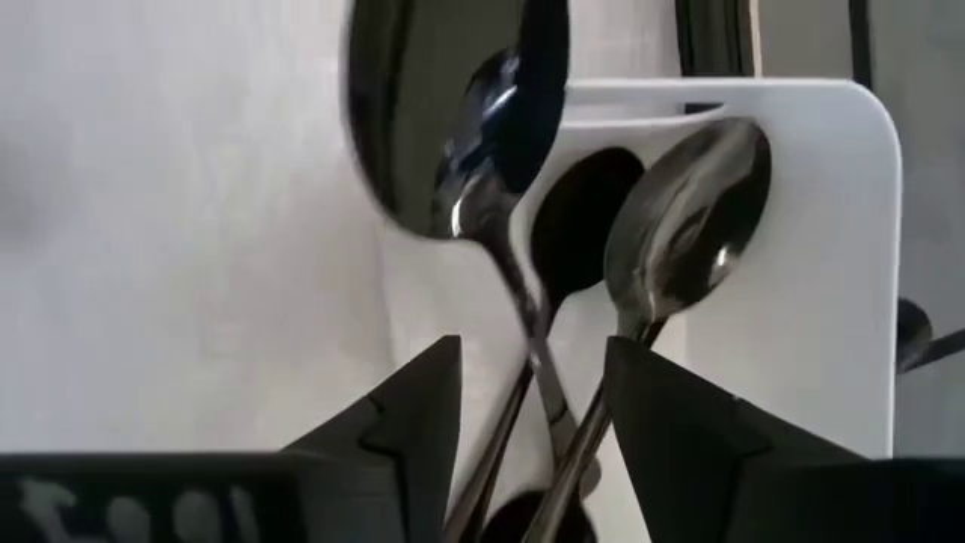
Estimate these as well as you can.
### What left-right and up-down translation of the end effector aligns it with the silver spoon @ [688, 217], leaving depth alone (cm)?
5.0 right and 1.9 up

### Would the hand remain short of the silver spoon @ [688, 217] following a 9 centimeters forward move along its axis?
nope

